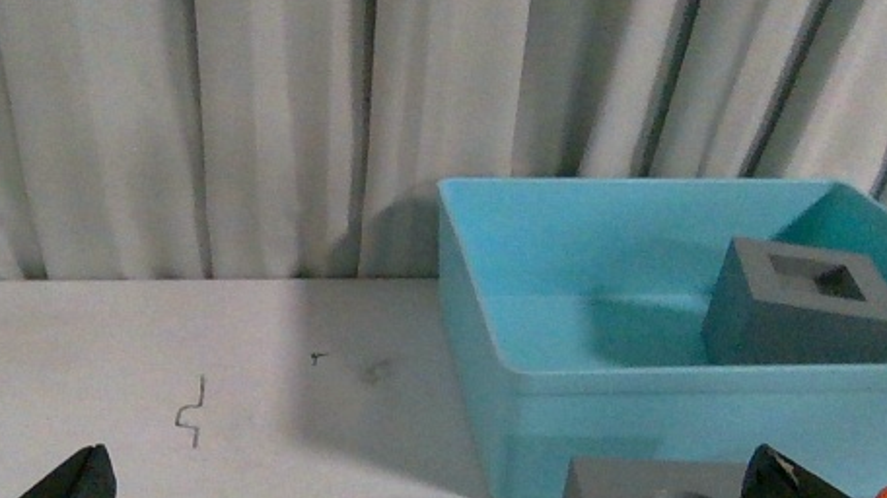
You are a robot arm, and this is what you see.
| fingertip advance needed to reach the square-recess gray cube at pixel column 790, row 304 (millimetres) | 322 |
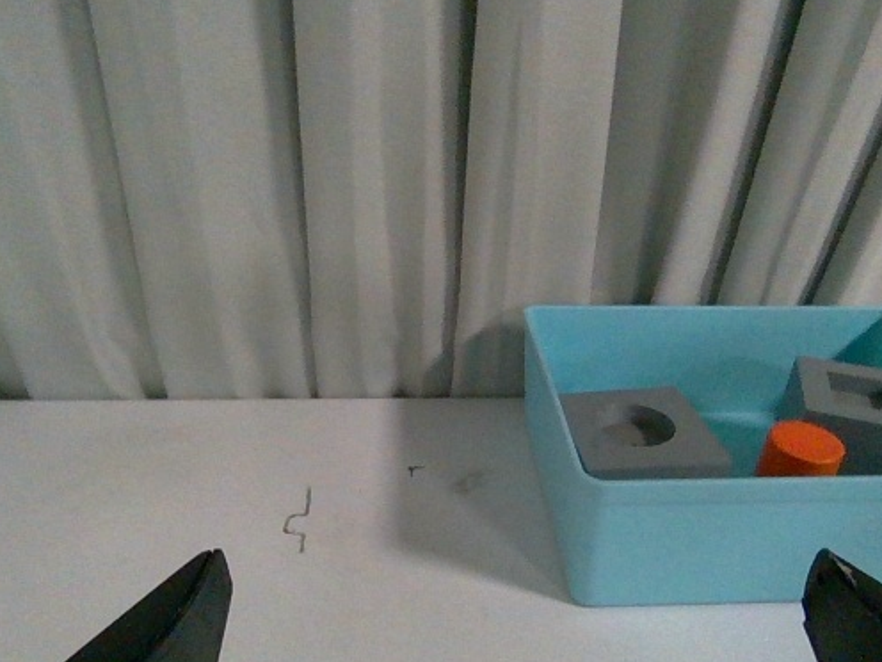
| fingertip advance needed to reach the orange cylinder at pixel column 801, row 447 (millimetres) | 293 |
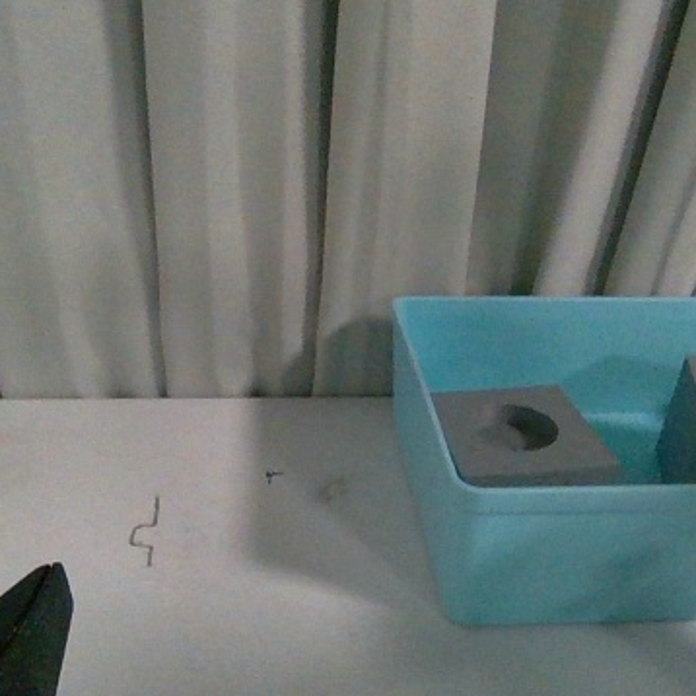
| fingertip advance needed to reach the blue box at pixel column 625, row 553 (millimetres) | 234 |
